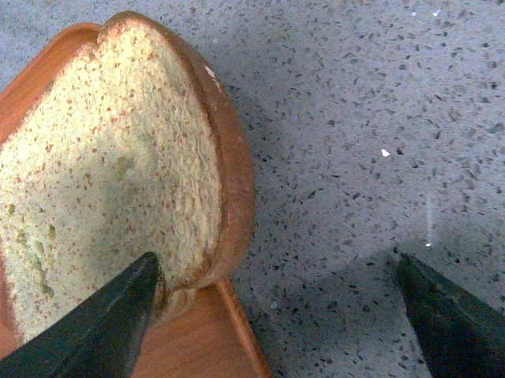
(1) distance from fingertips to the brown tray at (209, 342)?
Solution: 5.0 cm
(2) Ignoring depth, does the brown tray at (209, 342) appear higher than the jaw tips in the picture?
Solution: no
